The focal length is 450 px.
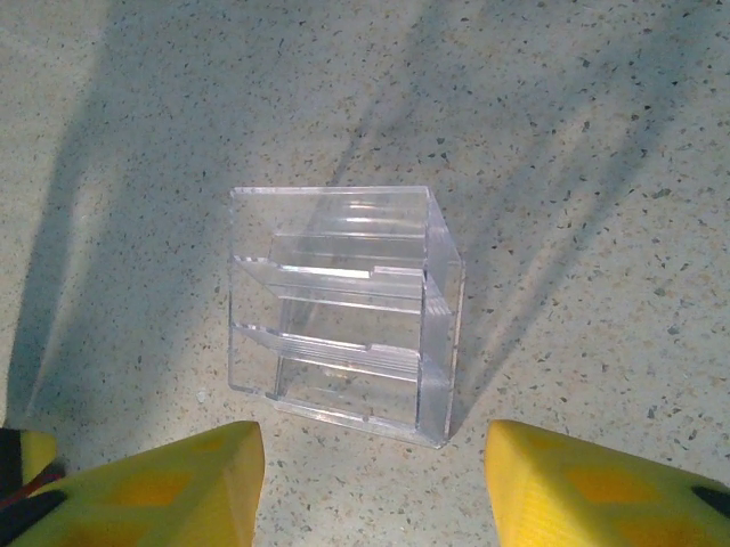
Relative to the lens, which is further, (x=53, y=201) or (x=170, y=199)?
(x=53, y=201)

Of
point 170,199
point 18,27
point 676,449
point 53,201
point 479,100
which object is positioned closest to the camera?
point 676,449

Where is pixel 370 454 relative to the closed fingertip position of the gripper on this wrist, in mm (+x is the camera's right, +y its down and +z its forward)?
(0, 61, 148)

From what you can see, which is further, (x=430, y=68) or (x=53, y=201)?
(x=53, y=201)

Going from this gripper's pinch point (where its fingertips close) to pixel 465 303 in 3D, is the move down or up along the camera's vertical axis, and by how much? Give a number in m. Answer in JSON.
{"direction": "up", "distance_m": 0.022}

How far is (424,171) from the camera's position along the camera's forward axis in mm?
246

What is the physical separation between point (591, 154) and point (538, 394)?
11.7 centimetres

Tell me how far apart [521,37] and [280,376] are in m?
0.23

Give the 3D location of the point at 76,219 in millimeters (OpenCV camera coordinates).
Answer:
(-242, -49, 369)

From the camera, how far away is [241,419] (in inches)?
10.97

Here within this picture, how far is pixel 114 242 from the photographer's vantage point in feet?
1.13

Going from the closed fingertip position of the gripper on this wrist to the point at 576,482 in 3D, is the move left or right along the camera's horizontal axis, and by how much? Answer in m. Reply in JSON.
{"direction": "right", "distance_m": 0.031}

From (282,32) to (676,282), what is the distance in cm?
27.6

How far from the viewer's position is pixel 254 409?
0.28m

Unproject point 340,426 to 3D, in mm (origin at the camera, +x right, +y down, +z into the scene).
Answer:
(-15, 83, 250)

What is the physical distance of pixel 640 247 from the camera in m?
0.20

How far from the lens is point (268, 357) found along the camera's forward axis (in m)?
0.28

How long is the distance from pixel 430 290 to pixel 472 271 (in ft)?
0.16

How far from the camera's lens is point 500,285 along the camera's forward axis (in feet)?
0.73

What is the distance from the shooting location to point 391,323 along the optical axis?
9.61 inches

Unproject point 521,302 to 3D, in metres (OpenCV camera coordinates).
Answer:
(0.076, 0.012, 0.217)

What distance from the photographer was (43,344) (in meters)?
0.37

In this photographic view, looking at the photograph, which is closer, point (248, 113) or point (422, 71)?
point (422, 71)

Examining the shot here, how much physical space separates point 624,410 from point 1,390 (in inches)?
18.69

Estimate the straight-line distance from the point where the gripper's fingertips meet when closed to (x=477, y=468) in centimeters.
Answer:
14.7

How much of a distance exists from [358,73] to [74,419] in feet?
1.09

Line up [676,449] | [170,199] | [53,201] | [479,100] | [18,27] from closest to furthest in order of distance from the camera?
[676,449]
[479,100]
[170,199]
[53,201]
[18,27]
